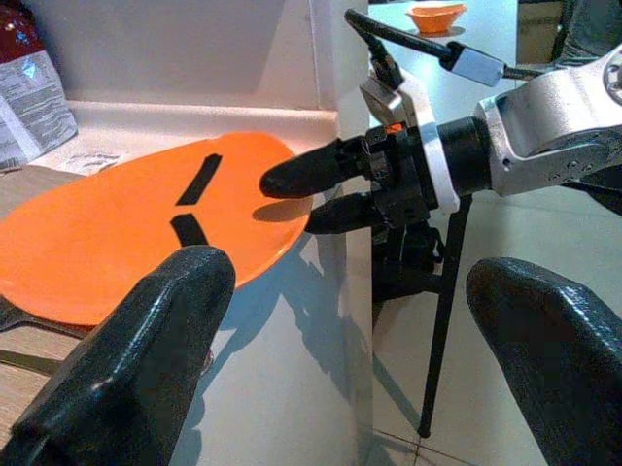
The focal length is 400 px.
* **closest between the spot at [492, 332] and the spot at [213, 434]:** the spot at [492, 332]
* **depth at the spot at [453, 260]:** 22.5 in
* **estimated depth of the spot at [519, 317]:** 3.2 in
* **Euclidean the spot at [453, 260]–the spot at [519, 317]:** 20.3 in
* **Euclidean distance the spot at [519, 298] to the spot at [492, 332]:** 0.6 in
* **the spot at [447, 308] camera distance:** 24.3 in
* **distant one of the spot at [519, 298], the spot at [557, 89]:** the spot at [557, 89]
